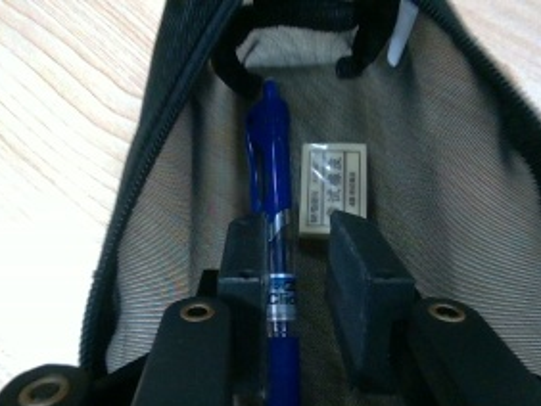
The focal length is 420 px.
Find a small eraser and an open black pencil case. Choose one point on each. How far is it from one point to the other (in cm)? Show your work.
Small eraser: pixel (332, 188), depth: about 14.1 cm
Open black pencil case: pixel (167, 106), depth: about 7.4 cm
Difference across the image: about 4.2 cm
Depth difference = 14.1 - 7.4 = 6.7 cm
Distance = sqrt(difference across the image^2 + depth difference^2) = sqrt(4.2^2 + 6.7^2) = 7.9 cm
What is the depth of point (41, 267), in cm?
15.9
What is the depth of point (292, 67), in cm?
16.8
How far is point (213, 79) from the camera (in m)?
0.168
